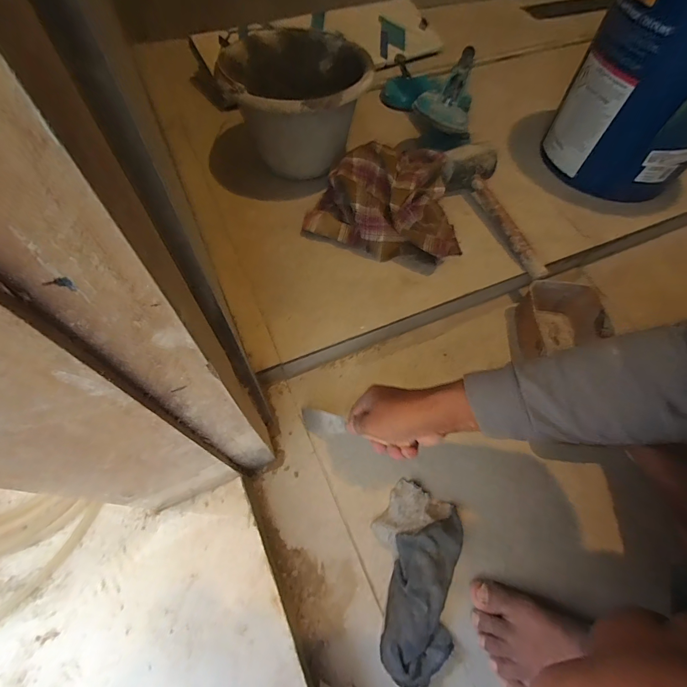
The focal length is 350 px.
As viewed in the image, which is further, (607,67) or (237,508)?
(607,67)

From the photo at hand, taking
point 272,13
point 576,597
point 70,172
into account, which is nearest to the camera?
point 70,172

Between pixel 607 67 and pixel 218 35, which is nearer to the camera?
pixel 607 67

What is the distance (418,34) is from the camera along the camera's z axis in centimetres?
93.6

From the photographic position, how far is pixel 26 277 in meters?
0.11

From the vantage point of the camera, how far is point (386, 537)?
0.43 metres

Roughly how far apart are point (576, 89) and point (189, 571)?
0.95m

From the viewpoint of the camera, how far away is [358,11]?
922 mm

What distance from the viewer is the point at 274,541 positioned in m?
0.44

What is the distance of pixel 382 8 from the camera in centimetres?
91.3

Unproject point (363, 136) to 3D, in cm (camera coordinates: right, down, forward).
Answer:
(4.7, -48.9, 82.3)

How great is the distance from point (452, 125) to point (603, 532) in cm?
67.9

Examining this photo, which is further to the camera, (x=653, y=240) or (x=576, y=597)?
(x=653, y=240)

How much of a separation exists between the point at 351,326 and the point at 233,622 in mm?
373

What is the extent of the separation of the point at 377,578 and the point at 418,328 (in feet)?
1.17

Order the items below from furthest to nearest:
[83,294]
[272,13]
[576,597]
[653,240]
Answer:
[272,13], [653,240], [576,597], [83,294]

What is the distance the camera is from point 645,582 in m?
0.44

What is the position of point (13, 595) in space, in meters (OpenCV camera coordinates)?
(-0.334, 0.255, 0.352)

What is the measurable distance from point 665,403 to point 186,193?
729 mm

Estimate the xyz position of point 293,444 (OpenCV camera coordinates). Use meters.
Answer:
(-0.070, 0.142, 0.491)

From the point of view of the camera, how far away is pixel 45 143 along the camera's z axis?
3.40 inches

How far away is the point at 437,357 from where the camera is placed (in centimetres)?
57.0

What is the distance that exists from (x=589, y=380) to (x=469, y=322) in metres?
0.31
